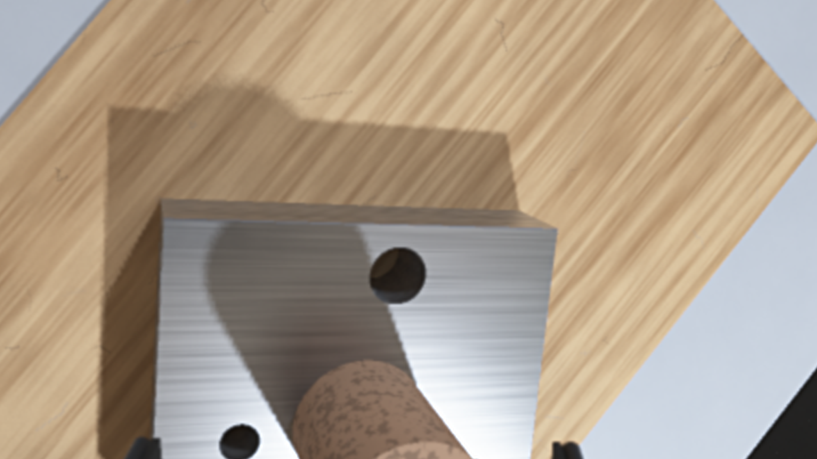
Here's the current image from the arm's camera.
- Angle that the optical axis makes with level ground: 68°
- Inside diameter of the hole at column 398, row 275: 2 centimetres
